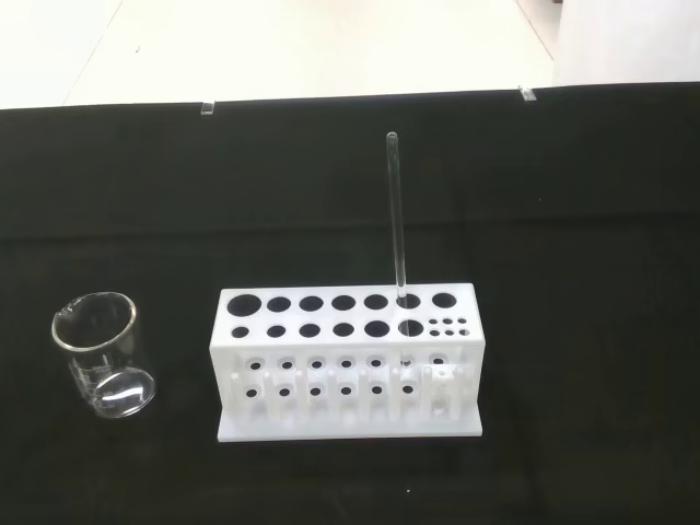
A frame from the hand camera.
Depth estimate for point x=582, y=392, please. Use a full sentence. Answer: From the lens, point x=582, y=392 is about 61.7 centimetres away.
Depth to point x=37, y=448, please. Use a full sentence. Answer: Point x=37, y=448 appears at a camera distance of 58.3 centimetres.
Estimate how far from the lens point x=281, y=316 is. Use a full sentence. Answer: By my estimate, point x=281, y=316 is 57.4 centimetres from the camera.
Find the depth of point x=41, y=135. Use a full sentence. Answer: The picture puts point x=41, y=135 at a depth of 98.9 centimetres.
Is point x=386, y=190 more in the foreground than point x=630, y=112? Reply YES or NO. Answer: YES
